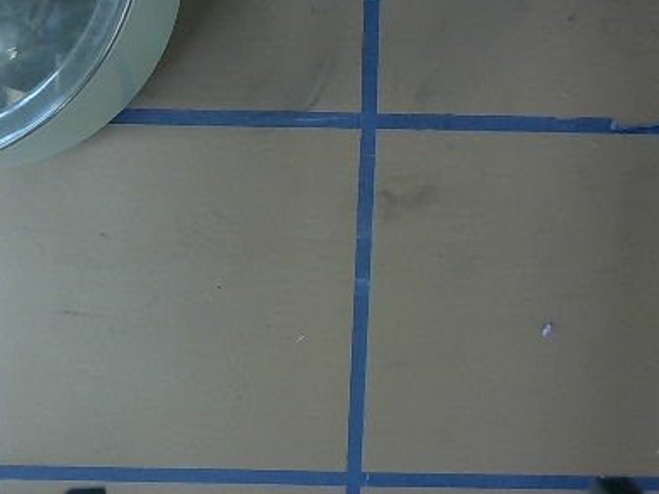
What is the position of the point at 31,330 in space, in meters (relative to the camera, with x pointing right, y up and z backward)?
(-0.193, -0.054, -0.503)

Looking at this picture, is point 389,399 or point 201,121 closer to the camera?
point 201,121

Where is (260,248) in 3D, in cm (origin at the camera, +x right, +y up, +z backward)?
(-4.4, -0.1, -50.0)

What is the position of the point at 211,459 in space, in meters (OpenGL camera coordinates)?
(-0.078, -0.140, -0.525)

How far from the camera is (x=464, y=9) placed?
1.570ft

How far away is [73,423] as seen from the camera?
0.516m

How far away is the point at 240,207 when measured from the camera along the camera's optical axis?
0.495 m

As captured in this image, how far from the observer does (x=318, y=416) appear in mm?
523

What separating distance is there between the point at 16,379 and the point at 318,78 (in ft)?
0.906

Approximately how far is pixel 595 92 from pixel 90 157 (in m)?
0.317

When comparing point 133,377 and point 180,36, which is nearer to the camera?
point 180,36

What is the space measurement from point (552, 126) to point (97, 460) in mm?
366

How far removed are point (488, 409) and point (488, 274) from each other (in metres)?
0.091

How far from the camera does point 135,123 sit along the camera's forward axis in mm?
481

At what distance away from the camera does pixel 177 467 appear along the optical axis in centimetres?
52.5

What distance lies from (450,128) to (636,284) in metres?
0.158

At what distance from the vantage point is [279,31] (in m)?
0.475

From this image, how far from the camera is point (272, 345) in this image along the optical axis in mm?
513

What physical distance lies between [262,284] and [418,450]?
15.3 centimetres

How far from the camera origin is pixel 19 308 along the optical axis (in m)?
0.500
